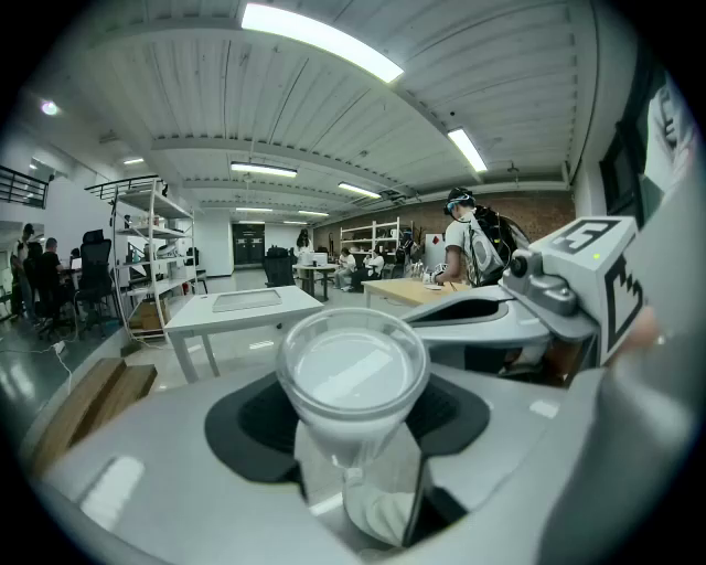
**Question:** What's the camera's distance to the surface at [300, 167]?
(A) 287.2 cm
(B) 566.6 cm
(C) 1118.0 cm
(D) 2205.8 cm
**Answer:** (A) 287.2 cm

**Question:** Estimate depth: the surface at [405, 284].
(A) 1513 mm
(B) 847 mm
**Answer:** (A) 1513 mm

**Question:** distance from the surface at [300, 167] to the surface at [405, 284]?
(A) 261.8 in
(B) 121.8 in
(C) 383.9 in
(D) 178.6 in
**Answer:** (B) 121.8 in

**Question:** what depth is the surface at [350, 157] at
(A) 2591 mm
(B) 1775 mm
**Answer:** (A) 2591 mm

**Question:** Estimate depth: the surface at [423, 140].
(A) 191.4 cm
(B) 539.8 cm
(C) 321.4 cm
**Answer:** (A) 191.4 cm

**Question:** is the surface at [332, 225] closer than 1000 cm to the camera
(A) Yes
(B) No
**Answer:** (A) Yes

